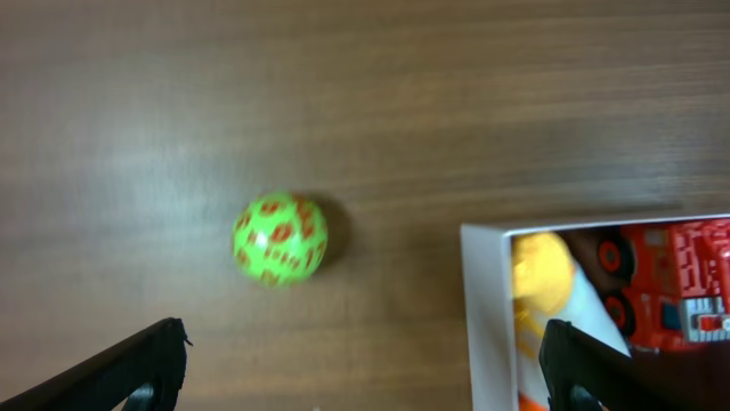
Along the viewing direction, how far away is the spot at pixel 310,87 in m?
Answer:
The spot at pixel 310,87 sits 0.30m from the camera.
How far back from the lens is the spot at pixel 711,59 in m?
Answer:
From where the picture was taken, the spot at pixel 711,59 is about 0.30m away.
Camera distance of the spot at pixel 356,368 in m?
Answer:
The distance from the camera to the spot at pixel 356,368 comes out to 0.30m.
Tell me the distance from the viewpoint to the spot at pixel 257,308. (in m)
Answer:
In camera coordinates, the spot at pixel 257,308 has a depth of 0.30m.
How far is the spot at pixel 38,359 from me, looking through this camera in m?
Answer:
The spot at pixel 38,359 sits 0.29m from the camera.
